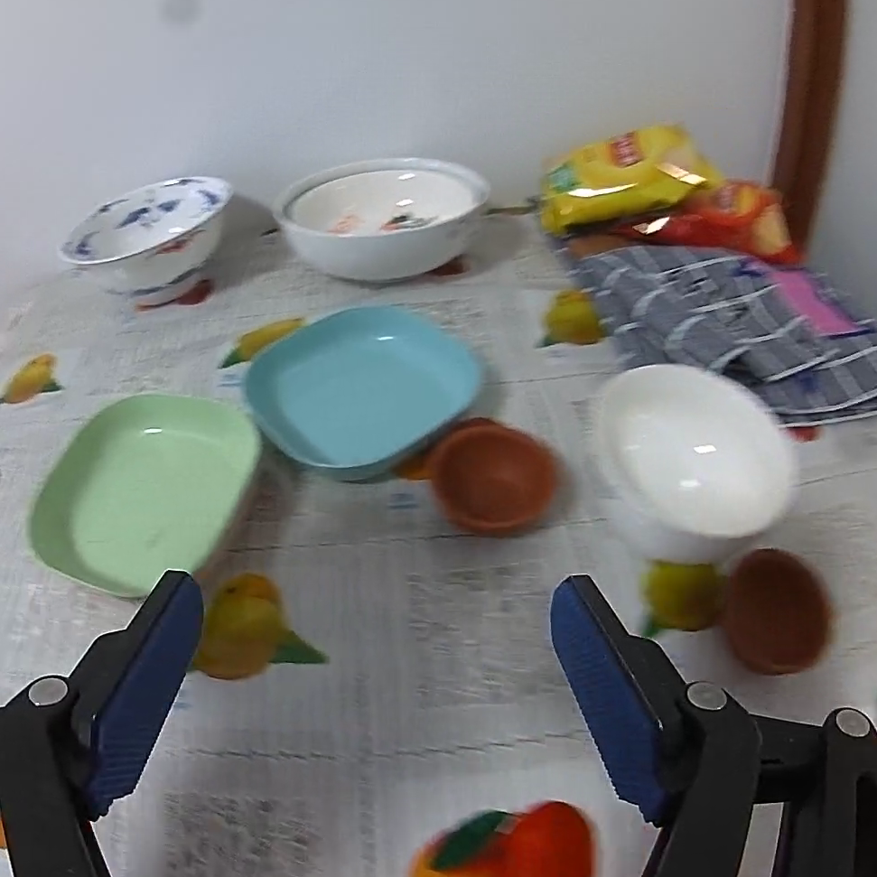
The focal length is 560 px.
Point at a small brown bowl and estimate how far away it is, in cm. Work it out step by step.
Position in the image: (494, 478)
Opposite edges: (430, 459), (550, 501)
Span in the image = √((550 − 430)² + (501 − 459)²) = 127 px
True span ≈ 7.1 cm
Distance from the camera = focal length × true span ÷ span in the image = 560 × 7.1 ÷ 127 = 31.3 cm
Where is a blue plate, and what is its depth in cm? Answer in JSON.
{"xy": [359, 388], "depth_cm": 38.9}
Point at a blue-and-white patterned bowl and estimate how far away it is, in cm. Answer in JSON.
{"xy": [158, 218], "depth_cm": 55.4}
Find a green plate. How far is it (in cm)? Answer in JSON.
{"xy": [143, 495], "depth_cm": 33.8}
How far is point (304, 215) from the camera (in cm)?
51.7
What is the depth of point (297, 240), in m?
0.45
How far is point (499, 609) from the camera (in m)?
0.27
